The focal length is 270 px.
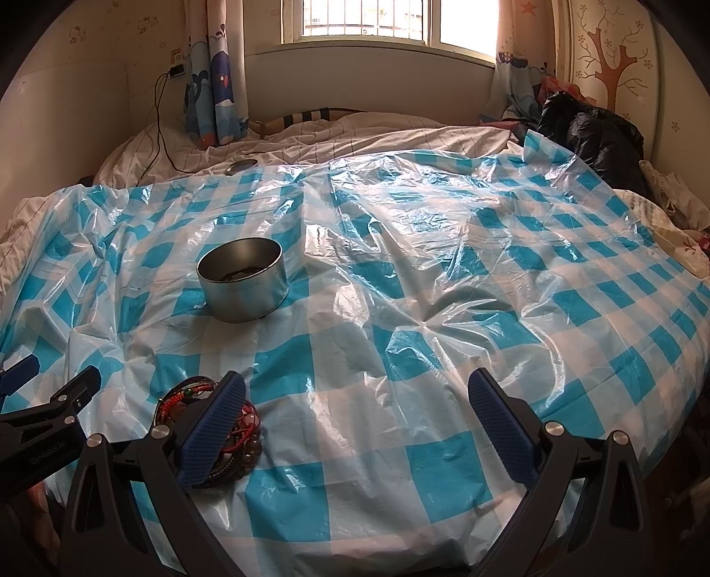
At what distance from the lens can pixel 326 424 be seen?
17.4 cm

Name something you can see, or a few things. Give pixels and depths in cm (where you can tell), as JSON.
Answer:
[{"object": "cable", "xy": [158, 127]}, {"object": "plastic sheet", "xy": [444, 275], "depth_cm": 30.6}, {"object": "black bag", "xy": [590, 133]}]

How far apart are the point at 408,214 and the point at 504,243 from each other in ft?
0.518

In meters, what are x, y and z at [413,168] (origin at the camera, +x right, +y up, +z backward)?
(0.136, 0.306, -0.587)

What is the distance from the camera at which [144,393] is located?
18.7cm

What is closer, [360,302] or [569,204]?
[360,302]

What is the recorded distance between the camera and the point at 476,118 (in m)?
1.016

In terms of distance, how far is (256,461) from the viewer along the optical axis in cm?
15.7

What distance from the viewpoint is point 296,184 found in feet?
1.802

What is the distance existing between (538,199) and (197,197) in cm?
79.7

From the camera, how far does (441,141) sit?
28.39 inches

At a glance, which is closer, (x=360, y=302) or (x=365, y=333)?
(x=365, y=333)

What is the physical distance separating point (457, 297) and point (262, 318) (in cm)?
20.6

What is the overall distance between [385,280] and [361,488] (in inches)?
8.74

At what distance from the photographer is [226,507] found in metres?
0.127

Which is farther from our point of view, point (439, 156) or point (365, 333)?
point (439, 156)

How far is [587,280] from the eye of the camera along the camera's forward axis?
28.1cm

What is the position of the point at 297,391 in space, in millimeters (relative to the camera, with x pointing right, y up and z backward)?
(-45, -72, -198)
